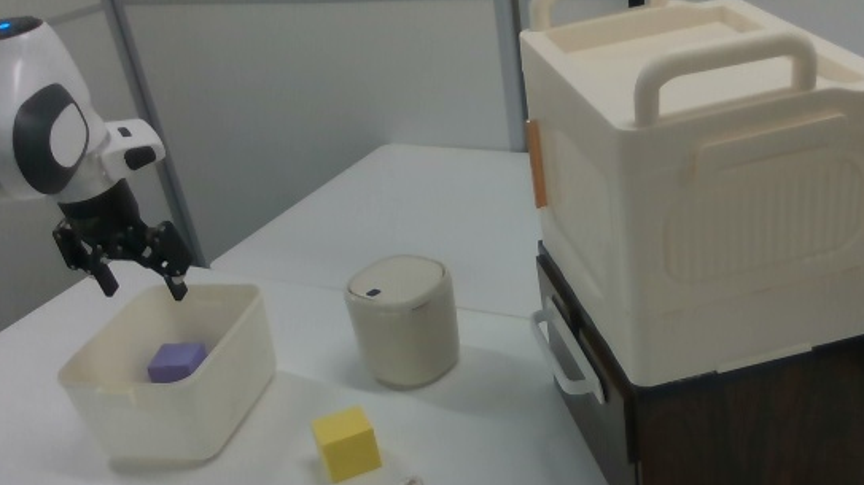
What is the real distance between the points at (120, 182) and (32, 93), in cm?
16.9
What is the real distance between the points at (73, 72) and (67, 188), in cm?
11.9
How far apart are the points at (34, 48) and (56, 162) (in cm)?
11.2
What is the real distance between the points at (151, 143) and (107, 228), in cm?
10.5
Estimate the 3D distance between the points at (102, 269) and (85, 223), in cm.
11.9
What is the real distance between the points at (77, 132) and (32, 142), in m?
0.06
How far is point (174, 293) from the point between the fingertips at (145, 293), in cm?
5.2
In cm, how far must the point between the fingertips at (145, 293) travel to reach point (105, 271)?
5.2
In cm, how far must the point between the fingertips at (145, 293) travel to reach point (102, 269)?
5.5
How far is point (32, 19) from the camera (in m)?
0.92
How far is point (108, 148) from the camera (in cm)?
100.2
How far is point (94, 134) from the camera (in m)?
0.99
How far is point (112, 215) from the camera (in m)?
1.04
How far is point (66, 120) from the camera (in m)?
0.90
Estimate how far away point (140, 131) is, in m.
1.04
